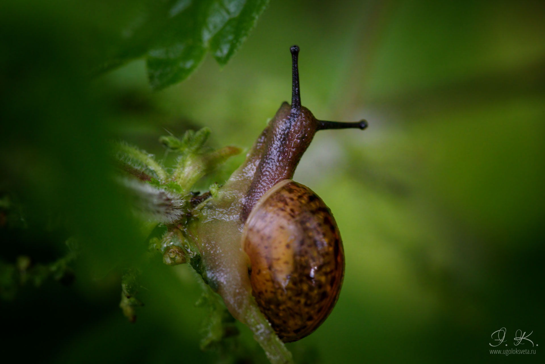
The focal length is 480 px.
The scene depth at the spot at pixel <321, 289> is 5.0 cm.
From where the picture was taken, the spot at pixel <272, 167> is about 5.7 cm away.
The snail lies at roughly 5.0 cm from the camera.
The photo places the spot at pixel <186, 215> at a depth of 5.2 cm.
